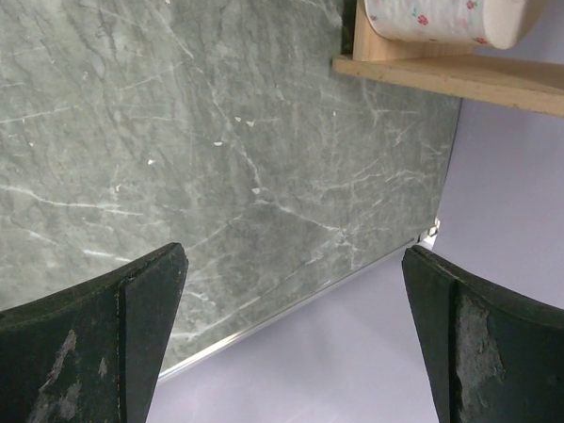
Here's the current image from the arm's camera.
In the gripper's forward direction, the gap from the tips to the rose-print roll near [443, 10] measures 20.6 cm.
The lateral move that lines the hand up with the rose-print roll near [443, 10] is 10.3 cm to the right.
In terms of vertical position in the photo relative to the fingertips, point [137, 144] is further up.
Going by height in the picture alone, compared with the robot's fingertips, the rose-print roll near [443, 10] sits higher.
